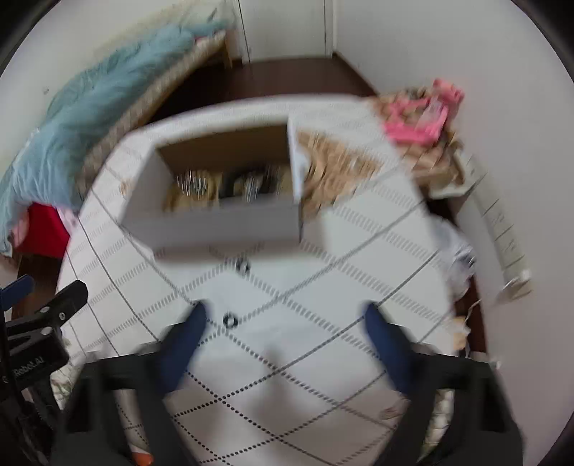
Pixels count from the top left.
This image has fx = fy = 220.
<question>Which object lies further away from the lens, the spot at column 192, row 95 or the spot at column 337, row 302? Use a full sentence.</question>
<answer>Of the spot at column 192, row 95 and the spot at column 337, row 302, the more remote from the camera is the spot at column 192, row 95.</answer>
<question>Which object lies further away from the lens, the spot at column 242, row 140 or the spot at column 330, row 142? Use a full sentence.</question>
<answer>Of the spot at column 242, row 140 and the spot at column 330, row 142, the more remote from the camera is the spot at column 330, row 142.</answer>
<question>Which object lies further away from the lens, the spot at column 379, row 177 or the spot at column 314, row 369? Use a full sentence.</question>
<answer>Of the spot at column 379, row 177 and the spot at column 314, row 369, the more remote from the camera is the spot at column 379, row 177.</answer>
